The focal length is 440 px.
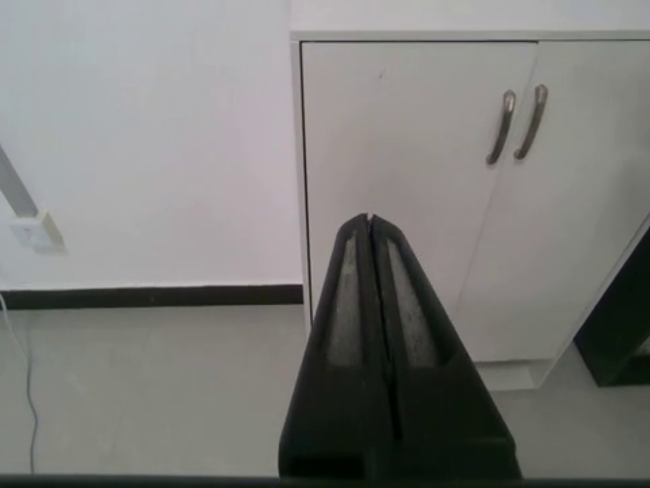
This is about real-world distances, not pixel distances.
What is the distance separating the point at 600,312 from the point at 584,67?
0.641m

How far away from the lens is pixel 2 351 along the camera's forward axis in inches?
39.21

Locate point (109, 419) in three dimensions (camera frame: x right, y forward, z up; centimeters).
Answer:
(-43.4, 89.1, -35.2)

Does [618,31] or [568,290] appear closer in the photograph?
[618,31]

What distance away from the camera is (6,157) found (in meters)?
0.787

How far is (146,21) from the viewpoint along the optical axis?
647 millimetres

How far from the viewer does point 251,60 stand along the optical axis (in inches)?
26.92

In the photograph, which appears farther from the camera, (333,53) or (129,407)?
(129,407)

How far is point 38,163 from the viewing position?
31.48 inches

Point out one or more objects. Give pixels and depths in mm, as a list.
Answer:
- cabinet [415,190]: 531 mm

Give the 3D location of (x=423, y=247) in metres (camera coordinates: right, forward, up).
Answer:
(0.131, 0.596, -0.005)

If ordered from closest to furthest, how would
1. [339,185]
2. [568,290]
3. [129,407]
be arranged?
[339,185]
[568,290]
[129,407]

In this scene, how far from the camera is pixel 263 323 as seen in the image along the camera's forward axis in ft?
3.409

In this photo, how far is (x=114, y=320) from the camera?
104.5cm

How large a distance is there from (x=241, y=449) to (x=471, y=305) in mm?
517

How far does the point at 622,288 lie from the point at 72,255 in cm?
111.9

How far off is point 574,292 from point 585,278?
0.108ft

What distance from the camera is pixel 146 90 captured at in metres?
0.714
